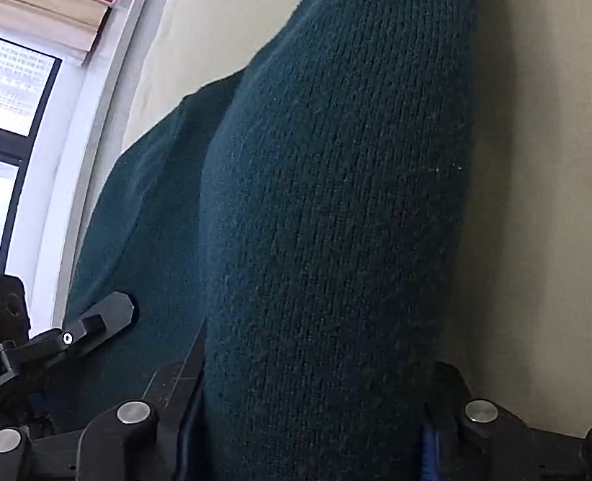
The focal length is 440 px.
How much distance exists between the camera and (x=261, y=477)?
0.083 metres

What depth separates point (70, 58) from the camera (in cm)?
213.7

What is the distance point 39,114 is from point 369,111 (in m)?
2.663

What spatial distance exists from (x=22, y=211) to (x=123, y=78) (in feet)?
3.712

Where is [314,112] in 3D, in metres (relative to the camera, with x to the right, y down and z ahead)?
(0.004, -0.026, 0.091)

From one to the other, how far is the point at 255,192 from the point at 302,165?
11mm

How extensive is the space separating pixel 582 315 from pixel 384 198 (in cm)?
5.6

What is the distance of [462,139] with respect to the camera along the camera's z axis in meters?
0.088

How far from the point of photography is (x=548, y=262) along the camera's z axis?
3.90 inches

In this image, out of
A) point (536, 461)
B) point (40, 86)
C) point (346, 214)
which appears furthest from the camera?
point (40, 86)

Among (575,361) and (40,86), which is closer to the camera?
(575,361)

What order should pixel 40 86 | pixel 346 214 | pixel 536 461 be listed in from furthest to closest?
pixel 40 86, pixel 346 214, pixel 536 461

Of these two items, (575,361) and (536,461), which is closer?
(536,461)

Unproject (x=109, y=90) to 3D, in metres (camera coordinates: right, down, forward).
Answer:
(-0.636, -0.502, 1.378)

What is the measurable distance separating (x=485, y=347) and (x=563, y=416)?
2.9cm

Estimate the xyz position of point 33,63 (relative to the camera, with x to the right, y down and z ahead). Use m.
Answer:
(-1.533, -1.004, 2.144)

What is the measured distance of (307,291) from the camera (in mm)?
86

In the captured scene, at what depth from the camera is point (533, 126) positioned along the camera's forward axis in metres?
0.109

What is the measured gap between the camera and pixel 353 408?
0.268ft

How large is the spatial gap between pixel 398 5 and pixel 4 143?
262.9cm

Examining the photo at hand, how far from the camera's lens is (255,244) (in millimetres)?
91

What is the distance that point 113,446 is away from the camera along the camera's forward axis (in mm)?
68
